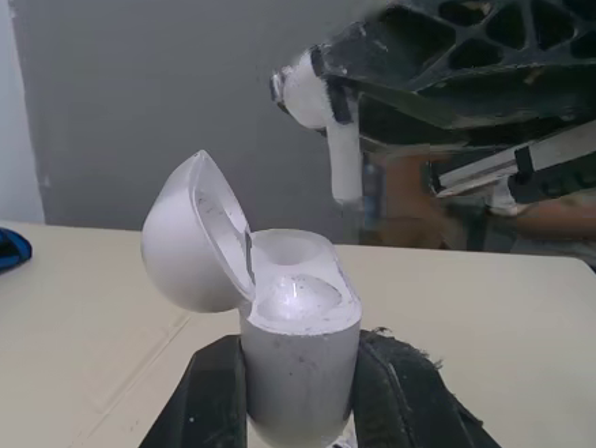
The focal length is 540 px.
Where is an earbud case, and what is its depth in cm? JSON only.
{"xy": [293, 331], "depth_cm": 8.1}
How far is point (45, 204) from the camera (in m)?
0.85
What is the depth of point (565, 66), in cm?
8.8
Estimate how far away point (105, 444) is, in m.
0.30
